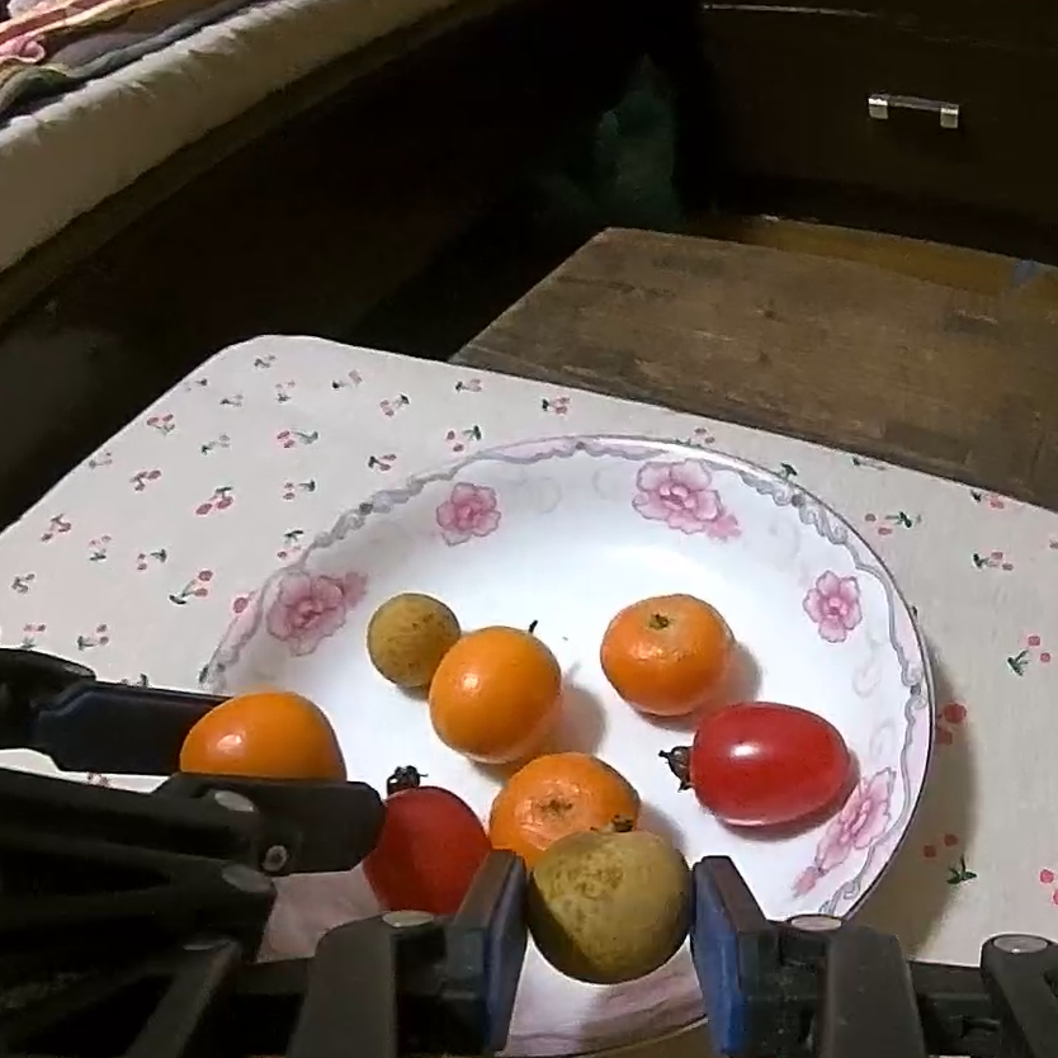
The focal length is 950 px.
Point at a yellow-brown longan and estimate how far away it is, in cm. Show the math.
Pixel: (610, 906)
Edge pixels: (608, 829), (608, 985)
Apparent size = 985 - 829 = 156 px
Real size: about 2.4 cm
Depth = focal length * real size / apparent size = 950 * 2.4 / 156 = 14.6 cm
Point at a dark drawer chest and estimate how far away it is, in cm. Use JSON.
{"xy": [938, 18], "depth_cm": 72.1}
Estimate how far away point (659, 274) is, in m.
0.443
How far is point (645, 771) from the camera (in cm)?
24.2
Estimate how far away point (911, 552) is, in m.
0.277
